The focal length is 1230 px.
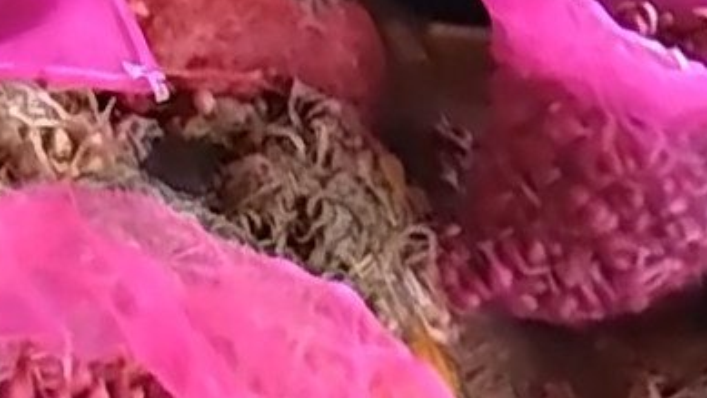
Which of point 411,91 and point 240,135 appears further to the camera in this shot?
point 411,91

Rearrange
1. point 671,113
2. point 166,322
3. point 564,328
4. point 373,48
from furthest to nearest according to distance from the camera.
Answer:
point 373,48 → point 564,328 → point 671,113 → point 166,322

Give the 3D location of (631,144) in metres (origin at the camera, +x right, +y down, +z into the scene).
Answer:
(0.279, -0.056, 1.276)

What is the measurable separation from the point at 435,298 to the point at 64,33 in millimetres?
504

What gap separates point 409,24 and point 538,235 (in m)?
0.421

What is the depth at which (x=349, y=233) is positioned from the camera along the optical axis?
4.093 feet

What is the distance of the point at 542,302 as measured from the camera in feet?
4.510

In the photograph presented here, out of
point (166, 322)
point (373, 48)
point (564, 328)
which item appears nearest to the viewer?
point (166, 322)

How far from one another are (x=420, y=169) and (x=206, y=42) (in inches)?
15.61

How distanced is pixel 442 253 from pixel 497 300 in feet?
0.258

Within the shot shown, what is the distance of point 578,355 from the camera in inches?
54.60

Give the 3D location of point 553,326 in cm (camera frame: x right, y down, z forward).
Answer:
(21.8, 13.9, 138.8)

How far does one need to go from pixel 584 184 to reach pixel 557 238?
0.226 ft

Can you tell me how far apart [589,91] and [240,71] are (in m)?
0.419

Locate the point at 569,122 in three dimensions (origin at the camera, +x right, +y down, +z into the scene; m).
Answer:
(0.224, -0.080, 1.310)

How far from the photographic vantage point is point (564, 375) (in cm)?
137.8

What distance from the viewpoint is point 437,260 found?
1.375m

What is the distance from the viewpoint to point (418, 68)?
5.267 feet

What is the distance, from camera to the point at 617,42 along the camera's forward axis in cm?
126.7

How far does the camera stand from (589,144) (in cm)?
129.9

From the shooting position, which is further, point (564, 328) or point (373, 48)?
point (373, 48)

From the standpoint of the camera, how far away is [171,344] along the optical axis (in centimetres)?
60.2
